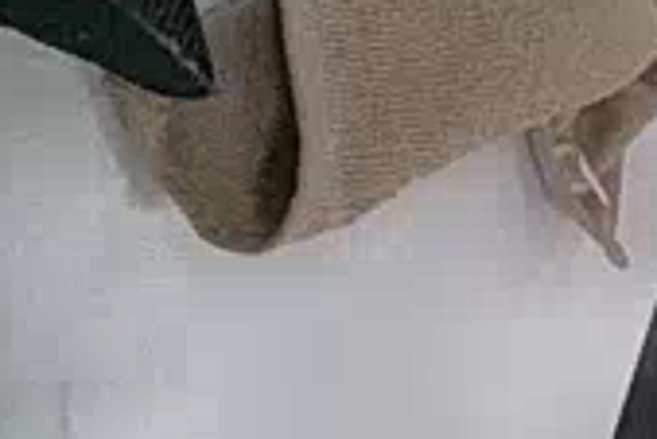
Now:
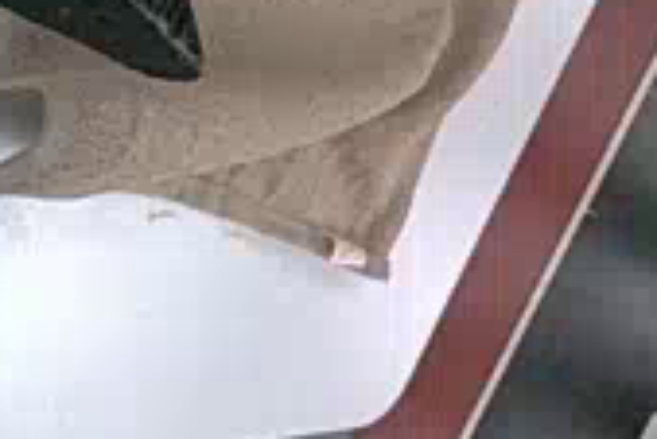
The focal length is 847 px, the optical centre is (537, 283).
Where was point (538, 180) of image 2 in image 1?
hidden
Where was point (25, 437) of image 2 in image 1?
out of view
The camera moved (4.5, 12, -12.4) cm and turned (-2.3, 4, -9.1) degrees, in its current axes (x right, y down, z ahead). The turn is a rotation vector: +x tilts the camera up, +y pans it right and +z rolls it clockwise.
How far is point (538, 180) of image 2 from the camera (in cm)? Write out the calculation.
Match in image 1: hidden, so can't triangulate
Estimated depth ≈ 279.3 cm
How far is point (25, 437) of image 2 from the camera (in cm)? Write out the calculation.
Match in image 1: out of view, so can't triangulate
Estimated depth ≈ 38.6 cm
